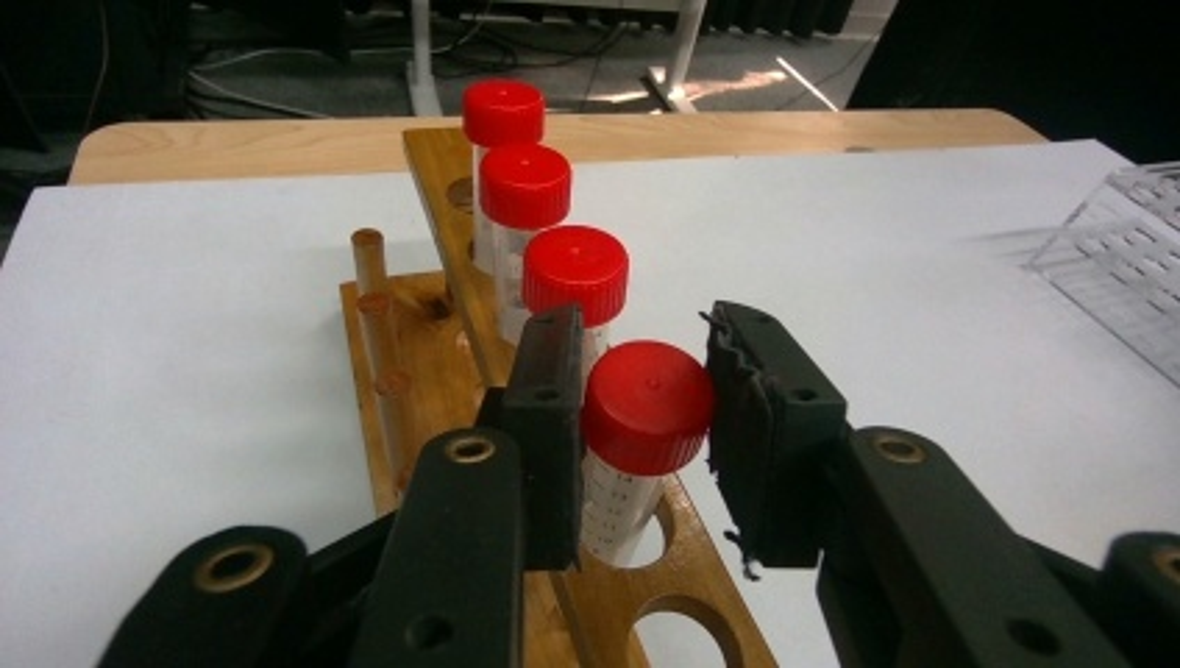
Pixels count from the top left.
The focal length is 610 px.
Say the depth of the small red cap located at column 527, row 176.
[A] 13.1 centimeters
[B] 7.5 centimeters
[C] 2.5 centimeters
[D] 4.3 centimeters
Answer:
[A] 13.1 centimeters
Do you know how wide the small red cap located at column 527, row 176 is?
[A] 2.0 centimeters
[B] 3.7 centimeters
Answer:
[A] 2.0 centimeters
